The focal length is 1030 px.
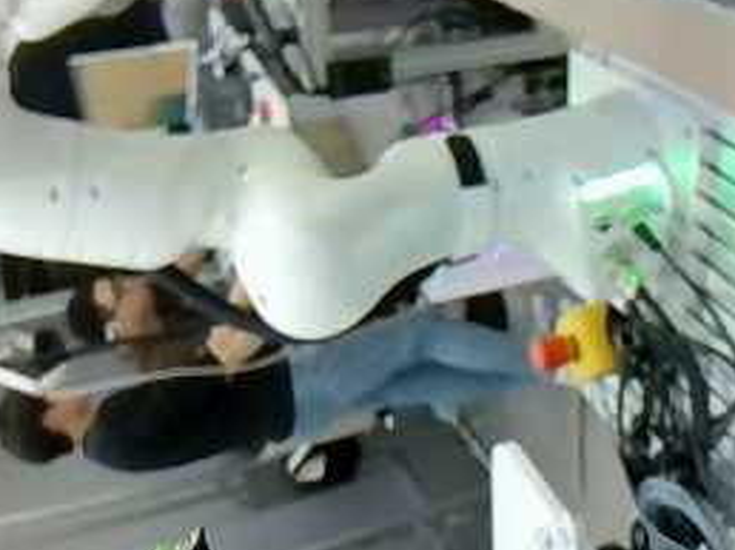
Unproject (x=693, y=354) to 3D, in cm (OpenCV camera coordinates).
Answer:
(29.0, 7.2, 90.0)

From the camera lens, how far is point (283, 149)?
884mm

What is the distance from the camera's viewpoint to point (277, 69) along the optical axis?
247.7 centimetres

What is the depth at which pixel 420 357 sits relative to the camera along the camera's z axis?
116.13 inches

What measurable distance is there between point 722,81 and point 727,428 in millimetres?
430

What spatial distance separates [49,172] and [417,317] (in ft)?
7.338

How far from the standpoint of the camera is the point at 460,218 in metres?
0.887

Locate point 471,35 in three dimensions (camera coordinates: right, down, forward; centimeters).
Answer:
(25.1, -59.2, 252.9)

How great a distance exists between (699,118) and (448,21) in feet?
6.032

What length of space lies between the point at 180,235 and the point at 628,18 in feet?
1.309

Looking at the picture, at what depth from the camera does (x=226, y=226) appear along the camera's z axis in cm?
85.9

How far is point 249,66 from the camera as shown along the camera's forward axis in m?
2.647

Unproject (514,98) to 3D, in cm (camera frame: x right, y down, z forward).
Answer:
(38.7, -47.2, 274.0)

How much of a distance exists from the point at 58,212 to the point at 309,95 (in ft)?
5.631

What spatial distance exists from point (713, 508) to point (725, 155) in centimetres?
33.7

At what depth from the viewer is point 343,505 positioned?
4.387m

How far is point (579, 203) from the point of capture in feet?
2.964

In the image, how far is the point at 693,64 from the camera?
1.955 feet
